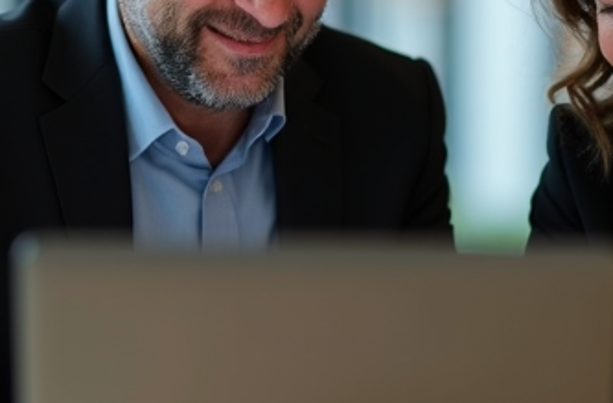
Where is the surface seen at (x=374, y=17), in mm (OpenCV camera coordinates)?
(301, -816, 13707)

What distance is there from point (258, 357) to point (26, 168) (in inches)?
71.6

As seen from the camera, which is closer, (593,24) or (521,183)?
(593,24)

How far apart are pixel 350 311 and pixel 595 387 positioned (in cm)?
22

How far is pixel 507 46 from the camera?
50.8 feet

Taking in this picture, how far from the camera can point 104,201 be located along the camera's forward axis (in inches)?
163

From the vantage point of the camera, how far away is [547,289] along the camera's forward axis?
234 centimetres

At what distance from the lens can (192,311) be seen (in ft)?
7.48

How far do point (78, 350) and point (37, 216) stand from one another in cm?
180

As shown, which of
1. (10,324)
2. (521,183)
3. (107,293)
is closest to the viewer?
(107,293)

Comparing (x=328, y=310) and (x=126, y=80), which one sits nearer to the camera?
(x=328, y=310)

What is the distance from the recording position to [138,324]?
2.28 meters

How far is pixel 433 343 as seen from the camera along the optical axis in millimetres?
2328

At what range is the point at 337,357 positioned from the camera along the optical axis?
231 centimetres

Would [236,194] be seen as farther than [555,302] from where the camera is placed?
Yes

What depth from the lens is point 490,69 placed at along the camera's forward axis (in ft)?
50.2

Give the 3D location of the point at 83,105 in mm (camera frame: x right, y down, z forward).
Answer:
(-301, -129, 4199)

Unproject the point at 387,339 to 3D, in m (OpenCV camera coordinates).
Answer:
(0.06, 0.10, 2.32)

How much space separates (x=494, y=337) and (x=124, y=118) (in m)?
1.92

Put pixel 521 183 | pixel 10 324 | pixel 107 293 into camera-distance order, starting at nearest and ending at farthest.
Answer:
pixel 107 293 → pixel 10 324 → pixel 521 183

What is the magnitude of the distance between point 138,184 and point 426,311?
79.9 inches

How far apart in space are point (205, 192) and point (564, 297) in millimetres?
2016

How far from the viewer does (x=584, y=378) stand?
2.38 m
